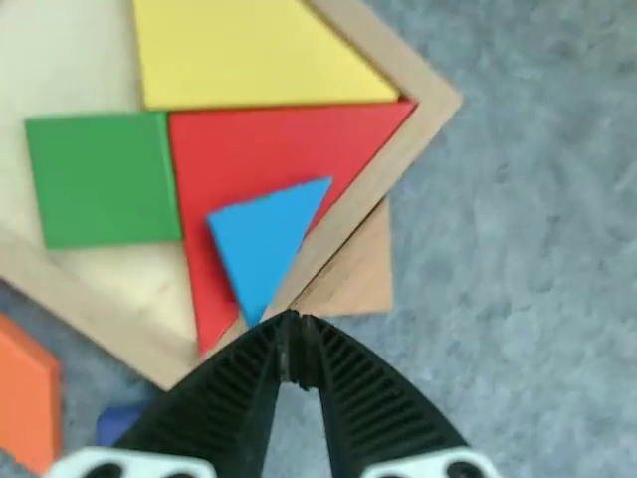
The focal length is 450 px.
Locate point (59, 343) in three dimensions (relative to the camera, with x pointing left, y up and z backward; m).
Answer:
(0.078, -0.030, -0.130)

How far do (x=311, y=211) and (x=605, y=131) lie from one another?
100 mm

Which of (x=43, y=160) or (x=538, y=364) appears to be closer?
(x=43, y=160)

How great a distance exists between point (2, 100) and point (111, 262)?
5.1 cm

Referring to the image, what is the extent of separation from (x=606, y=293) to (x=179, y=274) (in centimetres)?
13.8

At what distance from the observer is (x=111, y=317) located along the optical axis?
0.406ft

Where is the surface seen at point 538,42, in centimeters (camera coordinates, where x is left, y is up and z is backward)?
(-6.5, 6.1, -13.9)

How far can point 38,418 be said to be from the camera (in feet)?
0.41

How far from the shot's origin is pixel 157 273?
0.13 metres

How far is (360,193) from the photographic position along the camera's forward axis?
128 mm

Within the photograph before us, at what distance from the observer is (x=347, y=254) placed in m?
0.13

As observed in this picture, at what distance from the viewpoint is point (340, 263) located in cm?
13.0

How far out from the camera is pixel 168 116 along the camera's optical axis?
120mm

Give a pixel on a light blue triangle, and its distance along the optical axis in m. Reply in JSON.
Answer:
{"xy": [264, 242], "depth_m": 0.123}

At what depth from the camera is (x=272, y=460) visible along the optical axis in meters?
0.14

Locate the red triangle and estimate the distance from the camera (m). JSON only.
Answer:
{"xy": [300, 144], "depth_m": 0.124}

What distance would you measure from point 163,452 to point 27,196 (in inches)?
3.36
